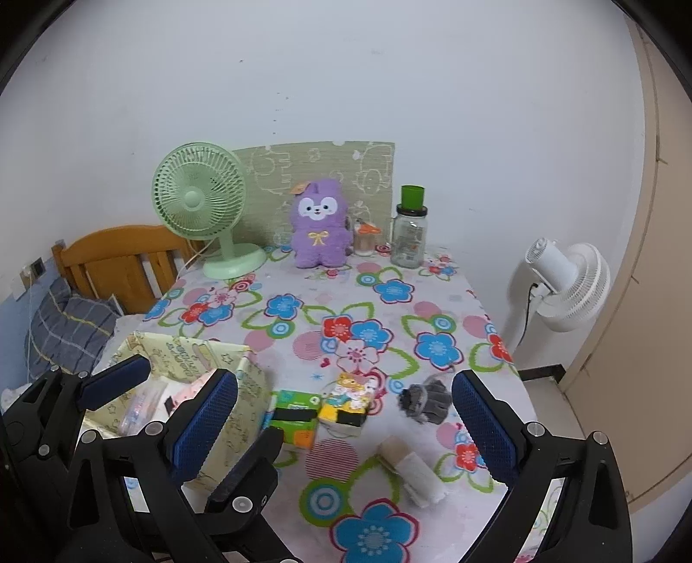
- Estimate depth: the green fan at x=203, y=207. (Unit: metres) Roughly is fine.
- 0.46 metres.
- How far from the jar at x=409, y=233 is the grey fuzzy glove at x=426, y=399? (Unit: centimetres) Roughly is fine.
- 40 centimetres.
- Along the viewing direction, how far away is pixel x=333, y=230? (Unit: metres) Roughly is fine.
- 0.60 metres.
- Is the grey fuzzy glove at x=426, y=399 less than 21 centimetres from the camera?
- Nope.
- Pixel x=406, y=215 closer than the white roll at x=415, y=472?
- Nope.
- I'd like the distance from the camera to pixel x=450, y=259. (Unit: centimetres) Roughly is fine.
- 66 centimetres.
